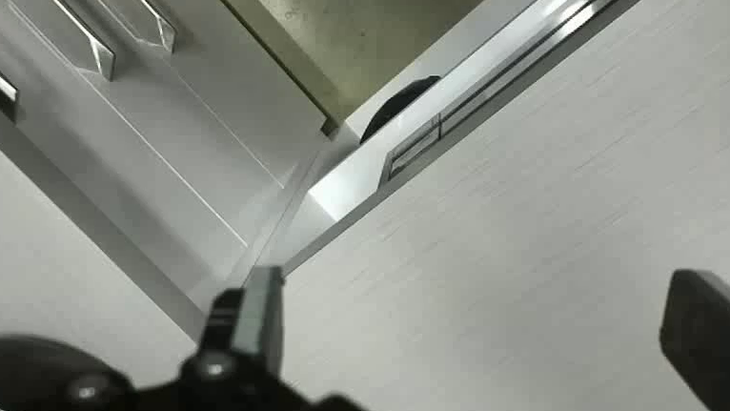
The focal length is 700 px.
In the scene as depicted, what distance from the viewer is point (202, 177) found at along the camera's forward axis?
0.837 metres

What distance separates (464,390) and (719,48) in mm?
304

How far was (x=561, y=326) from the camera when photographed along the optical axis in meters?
0.522

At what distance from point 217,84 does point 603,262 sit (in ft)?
2.387

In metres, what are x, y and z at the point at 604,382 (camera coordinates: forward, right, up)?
(0.537, 0.182, -0.135)

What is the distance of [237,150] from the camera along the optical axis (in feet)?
3.186

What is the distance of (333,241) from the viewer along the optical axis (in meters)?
0.517

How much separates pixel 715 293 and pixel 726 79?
0.344 metres

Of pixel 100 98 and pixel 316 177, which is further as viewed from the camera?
pixel 316 177

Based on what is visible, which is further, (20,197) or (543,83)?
(20,197)

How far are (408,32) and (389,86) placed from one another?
7.53 inches

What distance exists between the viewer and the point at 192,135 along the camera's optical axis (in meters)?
0.890

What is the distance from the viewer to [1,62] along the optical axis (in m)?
0.656

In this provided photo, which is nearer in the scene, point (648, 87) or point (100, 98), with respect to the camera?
point (648, 87)

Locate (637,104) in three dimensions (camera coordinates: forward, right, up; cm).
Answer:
(45.3, 17.3, 6.4)

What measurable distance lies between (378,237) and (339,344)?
0.101 metres

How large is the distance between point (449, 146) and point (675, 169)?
0.147m

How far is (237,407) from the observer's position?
10.4cm

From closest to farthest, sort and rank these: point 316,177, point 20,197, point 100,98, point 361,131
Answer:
point 20,197
point 100,98
point 316,177
point 361,131

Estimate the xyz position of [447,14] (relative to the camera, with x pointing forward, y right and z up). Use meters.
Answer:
(1.325, 0.154, 0.358)

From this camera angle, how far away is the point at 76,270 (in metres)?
0.556

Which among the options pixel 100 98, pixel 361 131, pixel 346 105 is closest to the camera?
pixel 100 98

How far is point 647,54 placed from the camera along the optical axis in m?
0.440
